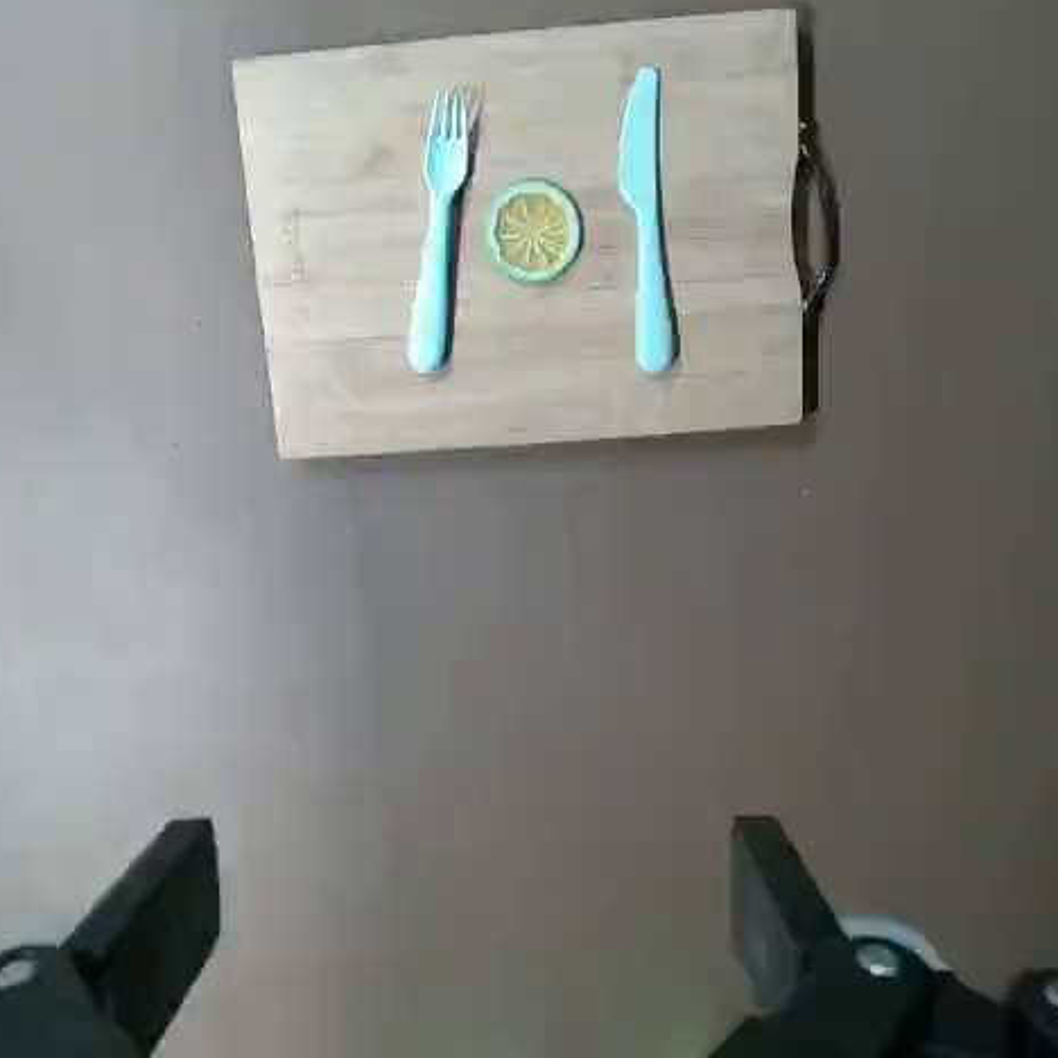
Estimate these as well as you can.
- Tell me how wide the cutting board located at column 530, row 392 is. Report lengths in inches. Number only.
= 9.6
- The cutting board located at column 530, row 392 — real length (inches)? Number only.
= 14.2
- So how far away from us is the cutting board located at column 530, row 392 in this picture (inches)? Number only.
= 21.7
